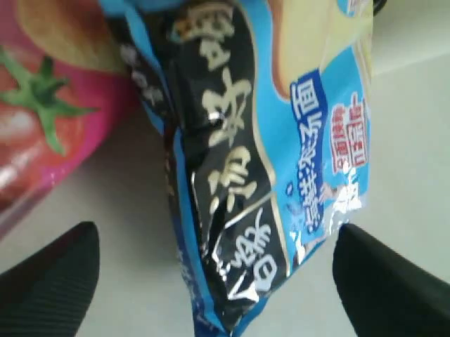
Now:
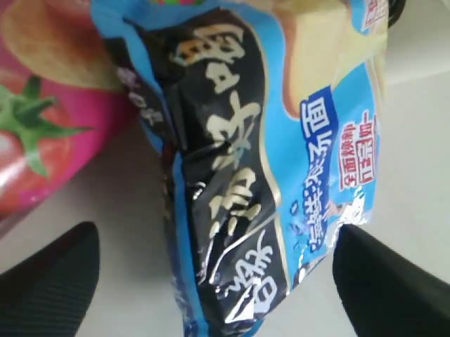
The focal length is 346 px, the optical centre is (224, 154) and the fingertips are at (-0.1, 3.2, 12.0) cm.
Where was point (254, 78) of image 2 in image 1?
[244, 56]
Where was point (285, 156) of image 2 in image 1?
[278, 136]
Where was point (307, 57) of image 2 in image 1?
[295, 39]
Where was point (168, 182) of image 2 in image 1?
[170, 159]
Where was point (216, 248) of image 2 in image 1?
[216, 223]
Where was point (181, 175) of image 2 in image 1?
[181, 148]
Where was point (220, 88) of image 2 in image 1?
[213, 64]
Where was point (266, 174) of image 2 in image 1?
[260, 153]
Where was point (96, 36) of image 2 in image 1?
[101, 16]
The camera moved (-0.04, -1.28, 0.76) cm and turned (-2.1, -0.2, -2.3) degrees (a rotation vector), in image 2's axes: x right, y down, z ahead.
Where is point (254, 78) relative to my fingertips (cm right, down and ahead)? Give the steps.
In image 1: (244, 56)
Lens distortion: small
Without the rotation = (244, 56) rotated by (2.1, 0.2, 2.3) degrees = (250, 43)
Shift in y = 43 - 78 = -35 px
Pixels from centre = 43 - 154 = -111 px
Depth = (focal length · move down - pixels from centre · move ahead) / shift = (346 · (-1.28) - (-111) · 0.76) / (-35) = (-442.88 - (-84.36)) / (-35) = -358.52 / (-35) = 10.2 cm
Right of the camera = (x - centre x) · depth / focal length = (254 - 224) · 10.2 / 346 = 0.9 cm
Down from the camera = (y - centre y) · depth / focal length = (78 - 154) · 10.2 / 346 = -2.2 cm
From the fingertips = (right, down, depth) - fingertips = (0.9, -2.2, 10.2) - (-0.1, 3.2, 12.0) = (1.0, -5.4, -1.8) cm
Would the fingertips close on that exact spot? no
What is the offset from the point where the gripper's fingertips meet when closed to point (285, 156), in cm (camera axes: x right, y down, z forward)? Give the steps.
In image 1: (278, 136)
Lens distortion: small
Without the rotation = (278, 136) rotated by (2.1, 0.2, 2.3) degrees = (280, 125)
Shift in y = 125 - 156 = -31 px
Pixels from centre = 125 - 154 = -29 px
Depth = (focal length · move down - pixels from centre · move ahead) / shift = (346 · (-1.28) - (-29) · 0.76) / (-31) = (-442.88 - (-22.04)) / (-31) = -420.84 / (-31) = 13.6 cm
Right of the camera = (x - centre x) · depth / focal length = (285 - 224) · 13.6 / 346 = 2.4 cm
Down from the camera = (y - centre y) · depth / focal length = (156 - 154) · 13.6 / 346 = 0.1 cm
From the fingertips = (right, down, depth) - fingertips = (2.4, 0.1, 13.6) - (-0.1, 3.2, 12.0) = (2.5, -3.1, 1.6) cm
Would the fingertips close on that exact spot? no
